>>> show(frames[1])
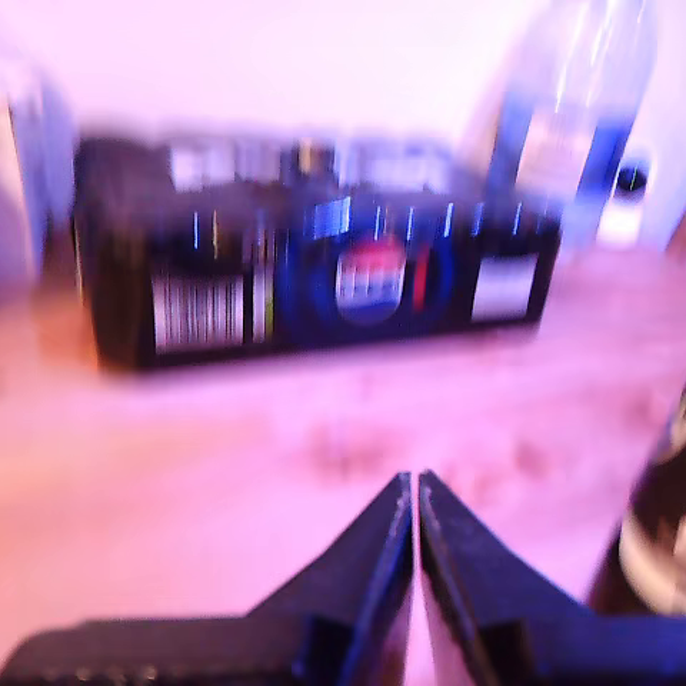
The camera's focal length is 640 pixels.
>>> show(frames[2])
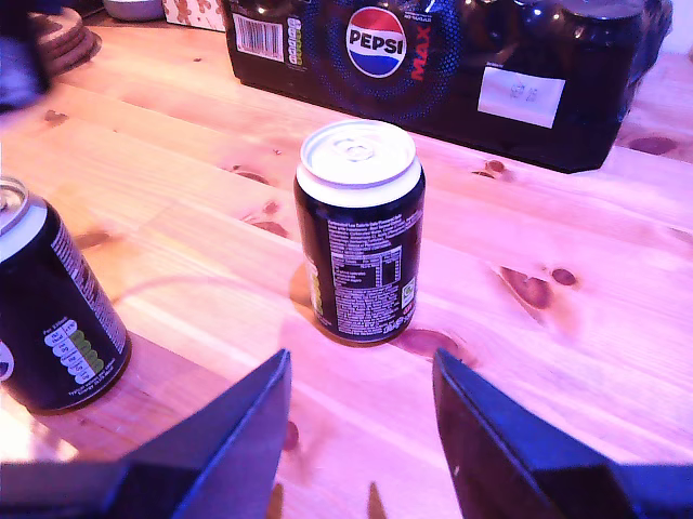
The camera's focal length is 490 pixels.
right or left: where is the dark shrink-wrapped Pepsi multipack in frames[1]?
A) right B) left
B) left
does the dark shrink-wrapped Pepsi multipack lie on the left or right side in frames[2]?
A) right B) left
A) right
